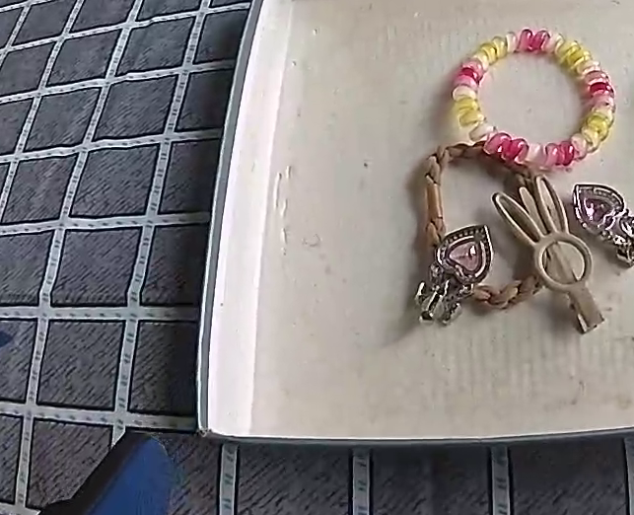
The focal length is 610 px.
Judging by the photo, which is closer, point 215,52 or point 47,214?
point 47,214

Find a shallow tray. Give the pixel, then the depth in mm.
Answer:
(254, 143), 224 mm

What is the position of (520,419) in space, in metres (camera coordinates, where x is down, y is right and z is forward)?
(0.050, 0.062, 0.176)

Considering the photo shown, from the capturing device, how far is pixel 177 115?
0.853ft

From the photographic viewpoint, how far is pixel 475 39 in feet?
0.797

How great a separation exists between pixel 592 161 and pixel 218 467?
17.1cm

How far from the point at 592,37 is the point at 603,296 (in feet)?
0.401

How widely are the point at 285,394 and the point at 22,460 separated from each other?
0.361 ft

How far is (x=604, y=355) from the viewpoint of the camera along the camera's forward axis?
17.7 cm

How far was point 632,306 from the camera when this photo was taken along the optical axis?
0.181m

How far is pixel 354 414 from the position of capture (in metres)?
0.188

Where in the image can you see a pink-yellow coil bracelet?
(535, 99)

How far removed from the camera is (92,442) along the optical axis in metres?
0.204

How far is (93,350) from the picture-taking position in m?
0.219

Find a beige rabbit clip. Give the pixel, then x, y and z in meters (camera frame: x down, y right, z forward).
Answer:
(550, 252), at (-0.002, 0.076, 0.189)

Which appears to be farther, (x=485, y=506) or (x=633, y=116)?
(x=633, y=116)

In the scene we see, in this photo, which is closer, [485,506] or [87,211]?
[485,506]

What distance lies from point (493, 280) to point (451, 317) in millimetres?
19

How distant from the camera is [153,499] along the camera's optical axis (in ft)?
0.351

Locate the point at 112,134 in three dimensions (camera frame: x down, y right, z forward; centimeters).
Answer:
(-5.5, -9.4, 26.3)
